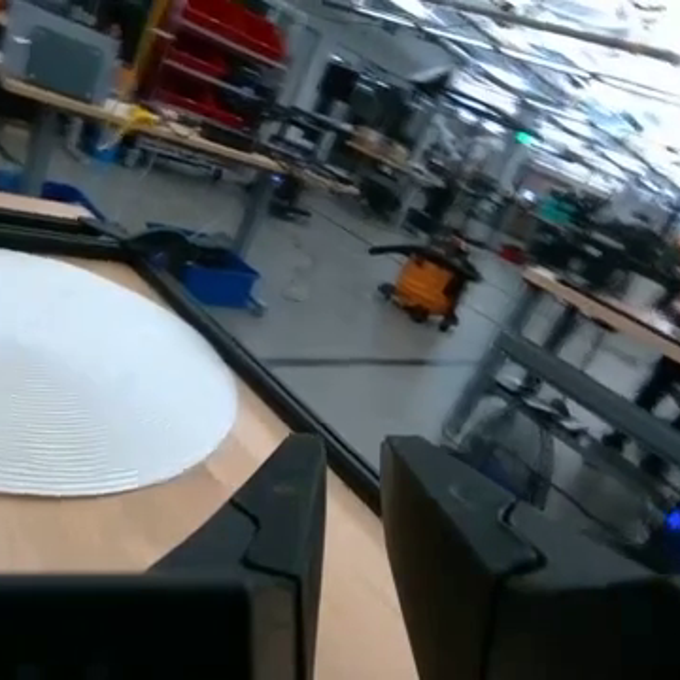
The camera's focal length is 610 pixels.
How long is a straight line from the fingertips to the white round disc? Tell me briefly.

The white round disc lies roughly 15.1 inches from the fingertips.

